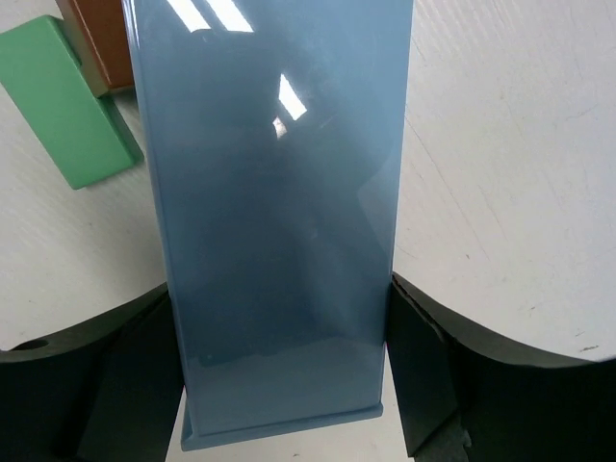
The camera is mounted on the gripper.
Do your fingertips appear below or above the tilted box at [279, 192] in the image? below
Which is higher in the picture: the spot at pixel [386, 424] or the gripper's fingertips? the gripper's fingertips
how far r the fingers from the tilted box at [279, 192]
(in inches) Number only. 2.0
